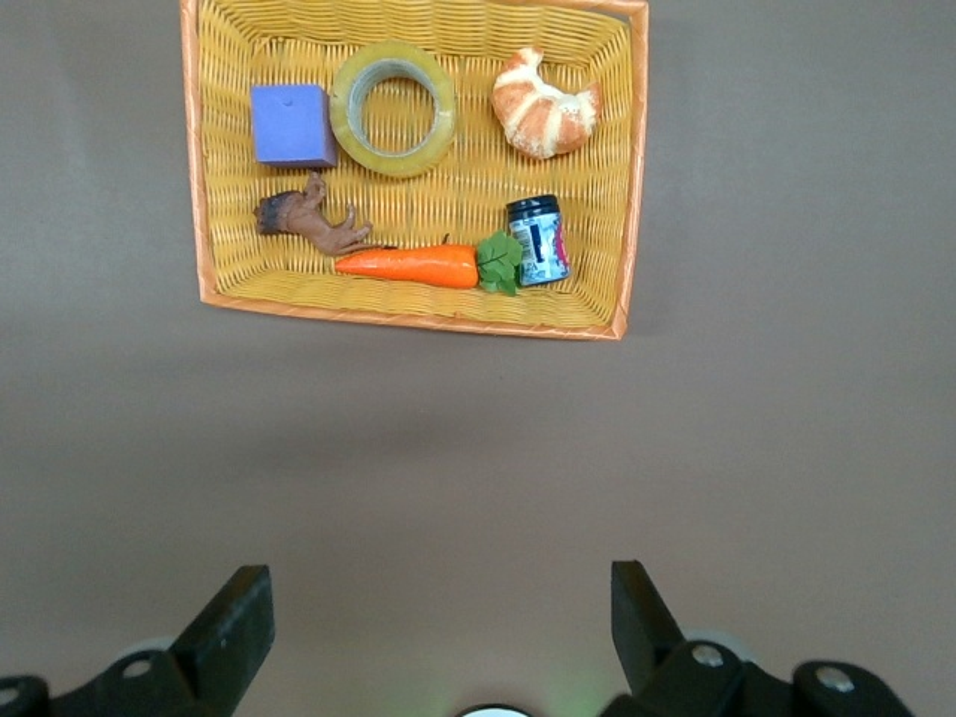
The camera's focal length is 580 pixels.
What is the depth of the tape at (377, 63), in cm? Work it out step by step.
Physical size ≈ 11.3 cm
Opposite edges: (393, 41), (393, 175)
Apparent size = 175 − 41 = 134 px
Depth = focal length × physical size / apparent size = 580 × 11.3 / 134 = 48.9 cm
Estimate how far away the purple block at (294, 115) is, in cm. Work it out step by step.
Physical size ≈ 6.8 cm
Opposite edges: (294, 85), (294, 166)
Apparent size = 166 − 85 = 81 px
Depth = focal length × physical size / apparent size = 580 × 6.8 / 81 = 48.7 cm
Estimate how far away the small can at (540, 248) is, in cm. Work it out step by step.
Physical size ≈ 7.8 cm
Opposite edges: (530, 197), (547, 281)
Apparent size = √((547 − 530)² + (281 − 197)²) = 86 px
Depth = focal length × physical size / apparent size = 580 × 7.8 / 86 = 52.6 cm
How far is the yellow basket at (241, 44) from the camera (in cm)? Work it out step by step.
Physical size ≈ 39.4 cm
Opposite edges: (190, 169), (641, 169)
Apparent size = 641 − 190 = 451 px
Depth = focal length × physical size / apparent size = 580 × 39.4 / 451 = 50.7 cm
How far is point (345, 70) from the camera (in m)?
0.504
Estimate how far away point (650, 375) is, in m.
0.601
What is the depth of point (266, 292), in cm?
54.4
